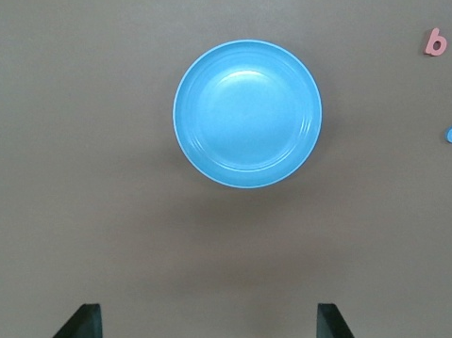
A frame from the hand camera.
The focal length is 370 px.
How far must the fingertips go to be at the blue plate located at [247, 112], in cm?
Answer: Around 37.1 cm to the blue plate located at [247, 112].
